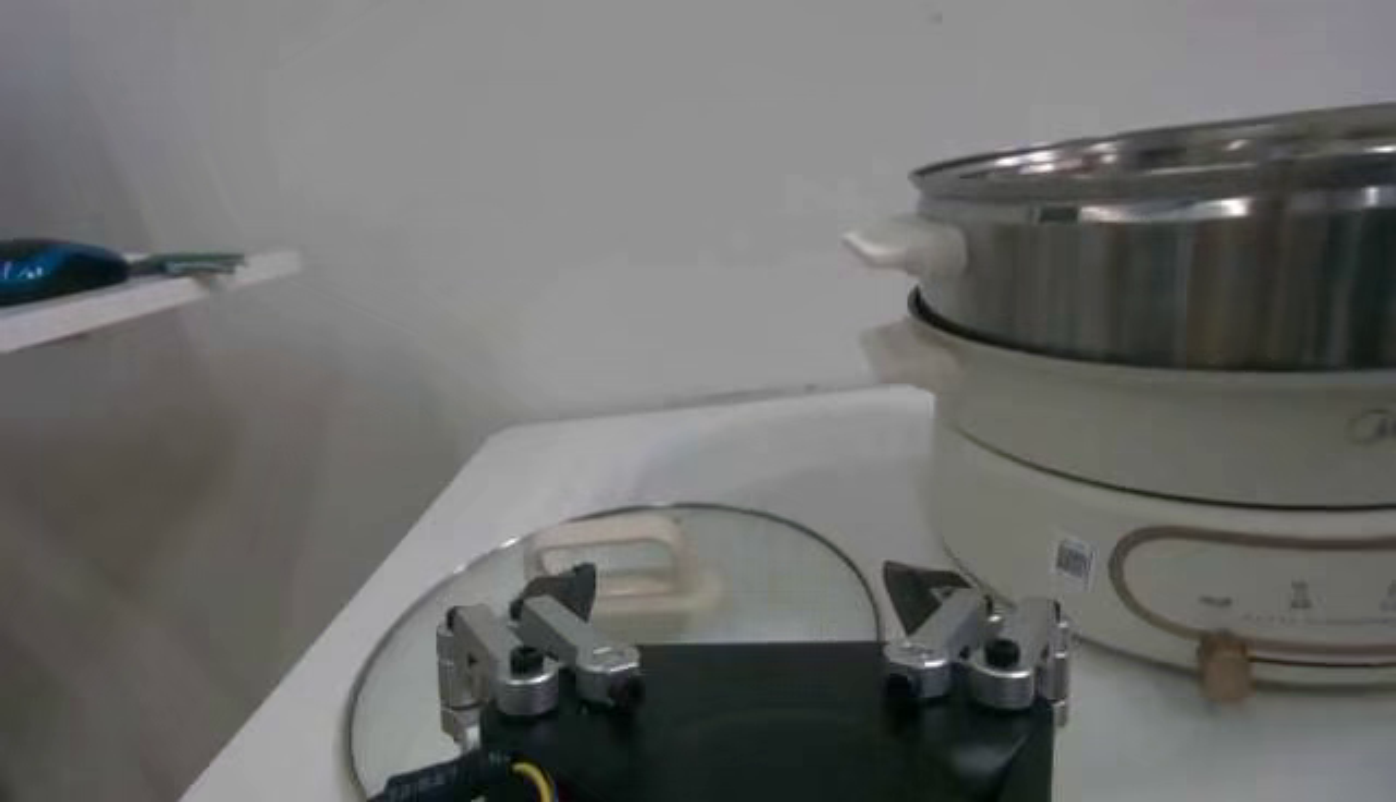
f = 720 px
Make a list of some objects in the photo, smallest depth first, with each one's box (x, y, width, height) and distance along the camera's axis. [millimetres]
white electric cooker: [846, 105, 550, 595], 266 mm
glass pot lid: [347, 503, 534, 292], 381 mm
white wall shelf: [0, 251, 301, 102], 417 mm
blue black device: [0, 238, 244, 69], 454 mm

